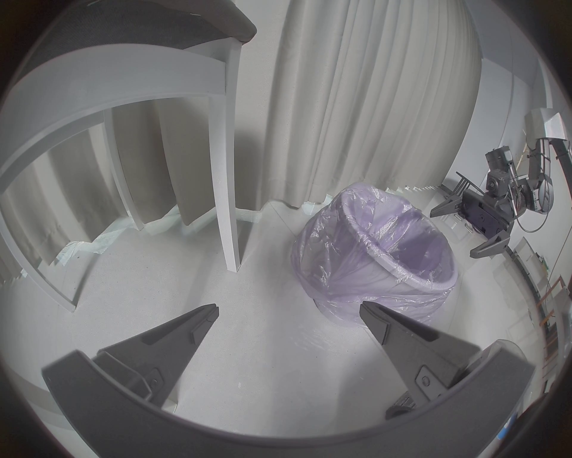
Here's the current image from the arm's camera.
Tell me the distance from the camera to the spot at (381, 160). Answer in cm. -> 67.2cm
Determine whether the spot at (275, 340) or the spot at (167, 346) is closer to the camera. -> the spot at (167, 346)
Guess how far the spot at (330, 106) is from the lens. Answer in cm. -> 37.5cm
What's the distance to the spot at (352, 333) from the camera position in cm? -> 29.7cm
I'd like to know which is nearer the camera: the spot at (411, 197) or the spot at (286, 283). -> the spot at (286, 283)
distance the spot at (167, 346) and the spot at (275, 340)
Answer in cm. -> 28.9cm
